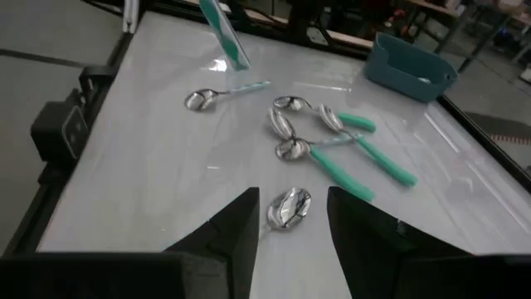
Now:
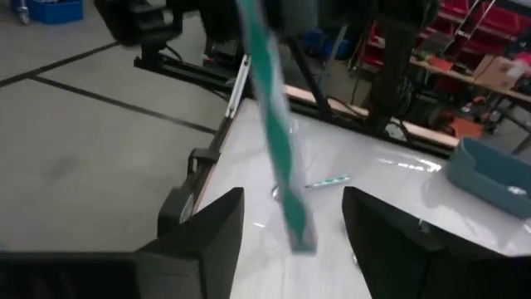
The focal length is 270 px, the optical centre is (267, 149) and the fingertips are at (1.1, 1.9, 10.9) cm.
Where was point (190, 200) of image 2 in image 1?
[76, 111]
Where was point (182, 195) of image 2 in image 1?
[64, 107]
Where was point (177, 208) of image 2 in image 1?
[57, 120]
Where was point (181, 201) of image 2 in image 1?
[63, 113]
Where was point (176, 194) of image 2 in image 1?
[54, 107]
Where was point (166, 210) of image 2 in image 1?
[42, 125]
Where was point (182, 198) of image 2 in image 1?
[64, 109]
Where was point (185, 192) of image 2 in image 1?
[67, 104]
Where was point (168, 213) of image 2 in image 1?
[44, 127]
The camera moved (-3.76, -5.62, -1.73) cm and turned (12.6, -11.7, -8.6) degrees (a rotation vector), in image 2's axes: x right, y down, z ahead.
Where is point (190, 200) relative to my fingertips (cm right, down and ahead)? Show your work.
In image 1: (76, 111)
Lens distortion: small
Corrected for the turn = (76, 111) rotated by (-12.6, 11.7, 8.6) degrees = (154, 151)
Disparity in y = 151 - 200 = -49 px
Pixels from centre = 151 - 149 = 2 px
Depth = (focal length · move down - pixels from centre · move ahead) / disparity = (270 · (-5.62) - 2 · (-1.73)) / (-49) = (-1517.4 - (-3.46)) / (-49) = -1513.94 / (-49) = 30.9 cm
Right of the camera = (x - centre x) · depth / focal length = (190 - 267) · 30.9 / 270 = -8.8 cm
Down from the camera = (y - centre y) · depth / focal length = (200 - 149) · 30.9 / 270 = 5.8 cm
Offset = (right, down, depth) - fingertips = (-8.8, 5.8, 30.9) - (1.1, 1.9, 10.9) = (-9.9, 3.9, 20.0) cm
Between the fingers? no
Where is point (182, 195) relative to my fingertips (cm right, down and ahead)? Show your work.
In image 1: (64, 107)
Lens distortion: small
Corrected for the turn = (64, 107) rotated by (-12.6, 11.7, 8.6) degrees = (145, 146)
Disparity in y = 146 - 195 = -49 px
Pixels from centre = 146 - 149 = -3 px
Depth = (focal length · move down - pixels from centre · move ahead) / disparity = (270 · (-5.62) - (-3) · (-1.73)) / (-49) = (-1517.4 - 5.19) / (-49) = -1522.59 / (-49) = 31.1 cm
Right of the camera = (x - centre x) · depth / focal length = (182 - 267) · 31.1 / 270 = -9.8 cm
Down from the camera = (y - centre y) · depth / focal length = (195 - 149) · 31.1 / 270 = 5.3 cm
Offset = (right, down, depth) - fingertips = (-9.8, 5.3, 31.1) - (1.1, 1.9, 10.9) = (-10.9, 3.4, 20.2) cm
Between the fingers? no
